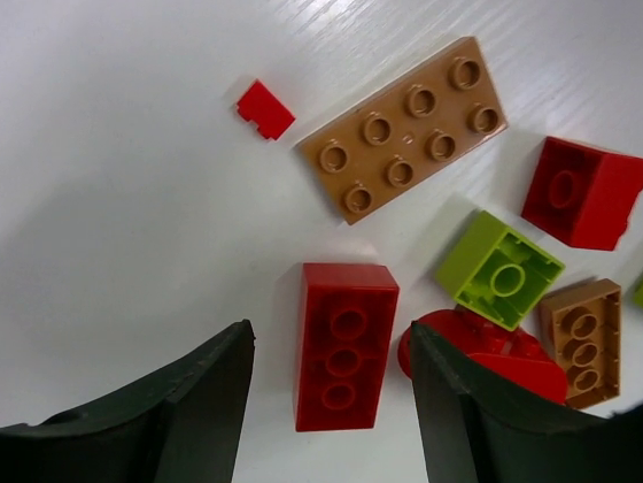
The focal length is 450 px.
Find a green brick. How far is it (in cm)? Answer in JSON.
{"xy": [497, 275], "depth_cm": 16.7}
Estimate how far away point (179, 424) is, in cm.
8.6
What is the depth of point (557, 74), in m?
0.153
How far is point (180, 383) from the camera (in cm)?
9.2
